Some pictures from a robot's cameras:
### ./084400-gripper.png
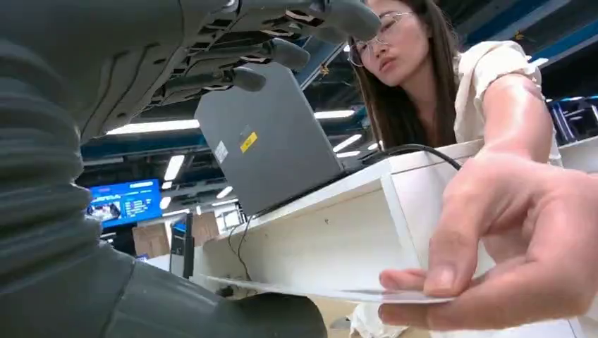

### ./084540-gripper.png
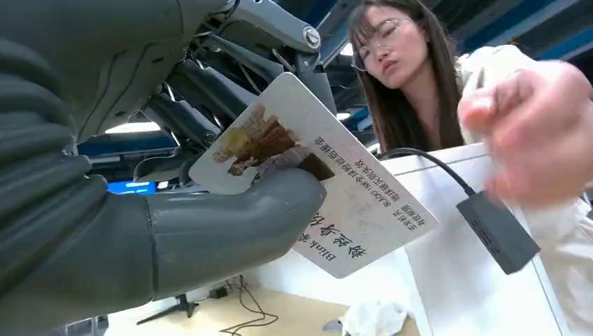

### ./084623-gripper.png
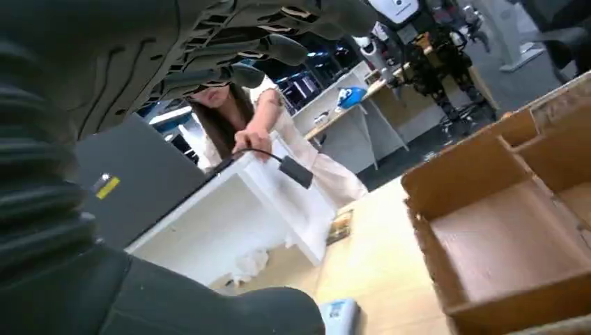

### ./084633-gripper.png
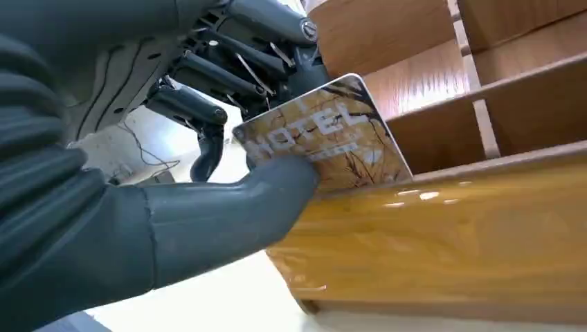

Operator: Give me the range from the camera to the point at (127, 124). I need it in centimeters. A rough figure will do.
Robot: 103 centimetres.
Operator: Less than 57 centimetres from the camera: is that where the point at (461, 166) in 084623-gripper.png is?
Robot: Yes.
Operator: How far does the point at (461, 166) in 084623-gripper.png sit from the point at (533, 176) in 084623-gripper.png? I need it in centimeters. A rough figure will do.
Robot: 6 centimetres.
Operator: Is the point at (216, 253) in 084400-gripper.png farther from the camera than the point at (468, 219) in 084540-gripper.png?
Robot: Yes.
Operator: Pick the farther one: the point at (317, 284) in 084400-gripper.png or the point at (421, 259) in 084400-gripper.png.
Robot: The point at (317, 284) in 084400-gripper.png.
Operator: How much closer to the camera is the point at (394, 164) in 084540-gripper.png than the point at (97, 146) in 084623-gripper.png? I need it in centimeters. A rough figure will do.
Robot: 23 centimetres.
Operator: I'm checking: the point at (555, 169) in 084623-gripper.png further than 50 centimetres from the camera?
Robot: No.
